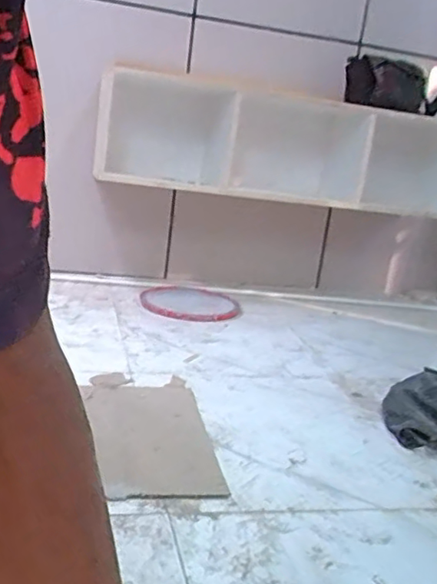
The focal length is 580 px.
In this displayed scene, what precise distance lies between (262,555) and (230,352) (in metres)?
0.709

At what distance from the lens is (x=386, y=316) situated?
1.873m

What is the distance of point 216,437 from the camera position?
97.7cm

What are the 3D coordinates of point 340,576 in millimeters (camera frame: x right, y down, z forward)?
(144, 337, 691)

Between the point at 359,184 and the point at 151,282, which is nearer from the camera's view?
the point at 359,184

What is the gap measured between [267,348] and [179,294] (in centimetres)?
45.5

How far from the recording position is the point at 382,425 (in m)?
1.108

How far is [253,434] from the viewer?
3.386 feet

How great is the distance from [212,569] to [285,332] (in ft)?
3.053

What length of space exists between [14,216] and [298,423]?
0.940 meters

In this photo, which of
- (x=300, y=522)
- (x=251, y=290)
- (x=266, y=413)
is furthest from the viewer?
(x=251, y=290)

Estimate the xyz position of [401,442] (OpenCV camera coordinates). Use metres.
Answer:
(0.326, 0.269, 1.055)

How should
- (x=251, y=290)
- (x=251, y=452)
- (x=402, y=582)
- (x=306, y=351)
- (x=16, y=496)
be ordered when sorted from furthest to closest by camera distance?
(x=251, y=290) → (x=306, y=351) → (x=251, y=452) → (x=402, y=582) → (x=16, y=496)

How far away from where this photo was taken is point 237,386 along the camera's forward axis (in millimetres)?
1220

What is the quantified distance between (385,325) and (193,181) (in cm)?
70.2

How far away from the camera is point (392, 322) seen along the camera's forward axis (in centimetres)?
178.0

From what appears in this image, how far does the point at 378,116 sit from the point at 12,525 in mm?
1544

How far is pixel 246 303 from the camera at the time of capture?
5.942 feet

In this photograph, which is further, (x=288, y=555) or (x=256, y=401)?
(x=256, y=401)

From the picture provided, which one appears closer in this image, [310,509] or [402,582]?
[402,582]

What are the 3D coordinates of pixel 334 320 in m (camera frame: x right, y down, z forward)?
(0.338, 0.085, 1.725)

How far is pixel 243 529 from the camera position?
75.1 centimetres

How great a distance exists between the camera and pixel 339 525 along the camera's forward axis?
78.4 cm
